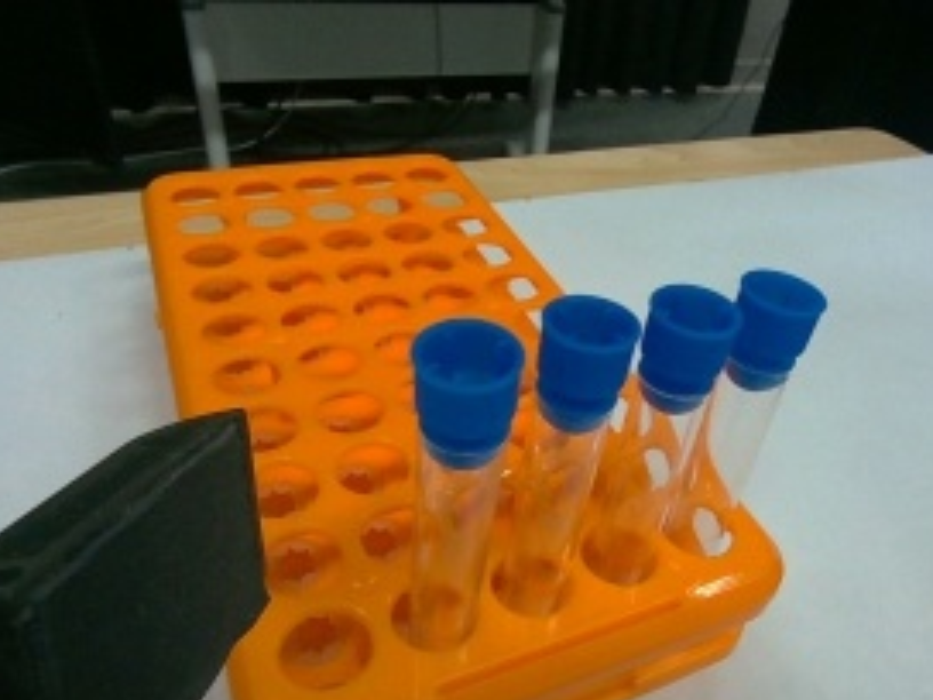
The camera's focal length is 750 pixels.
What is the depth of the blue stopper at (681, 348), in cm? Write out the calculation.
Actual span ≈ 2.2 cm
Endpoints: (659, 405), (705, 290)
Apparent span = sqrt((705 - 659)^2 + (405 - 290)^2) = 124 px
Depth = focal length * actual span / apparent span = 750 * 2.2 / 124 = 13.3 cm
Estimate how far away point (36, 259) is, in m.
0.315
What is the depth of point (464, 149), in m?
1.989
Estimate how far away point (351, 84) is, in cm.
204.0
